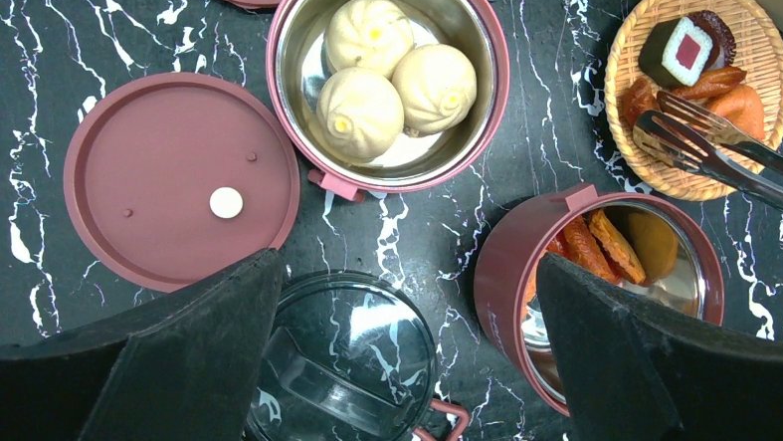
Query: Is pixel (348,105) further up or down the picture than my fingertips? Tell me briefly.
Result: Pixel (348,105) is further up in the picture.
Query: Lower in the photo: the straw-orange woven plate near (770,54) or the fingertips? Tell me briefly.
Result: The fingertips are lower in the photo.
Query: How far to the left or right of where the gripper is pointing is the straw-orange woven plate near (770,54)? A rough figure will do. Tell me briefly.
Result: 31 centimeters to the right, more or less.
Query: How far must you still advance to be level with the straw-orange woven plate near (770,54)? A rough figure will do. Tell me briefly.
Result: The straw-orange woven plate near (770,54): 25 centimeters.
